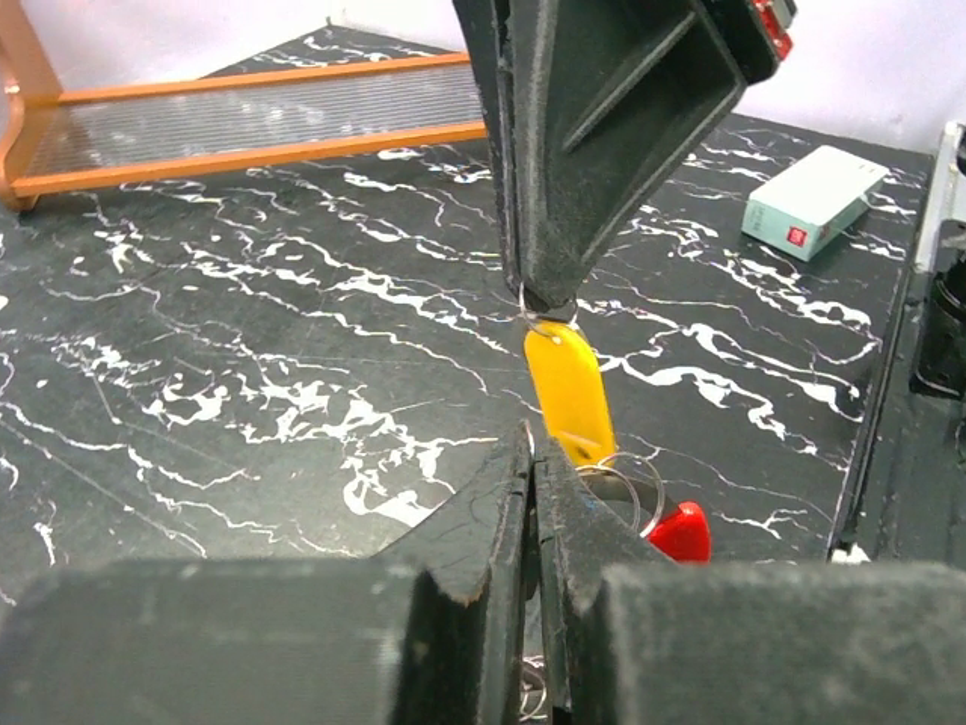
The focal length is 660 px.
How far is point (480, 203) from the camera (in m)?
0.511
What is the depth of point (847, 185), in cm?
47.8
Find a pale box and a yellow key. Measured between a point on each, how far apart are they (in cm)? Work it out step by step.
Pale box: pixel (815, 197), depth ≈ 46.6 cm
Yellow key: pixel (568, 385), depth ≈ 15.9 cm
Difference in the image plane ≈ 22.9 cm
Depth difference = 46.6 - 15.9 = 30.7 cm
Distance = √(difference in the image plane² + depth difference²) = √(22.9² + 30.7²) = 38.3 cm
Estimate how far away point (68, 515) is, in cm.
30.4
